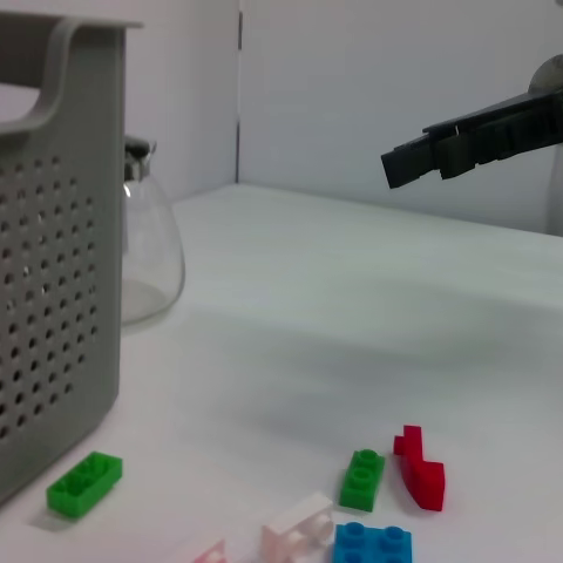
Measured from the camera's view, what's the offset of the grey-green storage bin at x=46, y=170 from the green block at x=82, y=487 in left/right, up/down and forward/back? Left 0.6 cm, up 13.3 cm, back 2.5 cm.
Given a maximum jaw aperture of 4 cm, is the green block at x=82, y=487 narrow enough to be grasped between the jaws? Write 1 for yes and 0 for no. 1
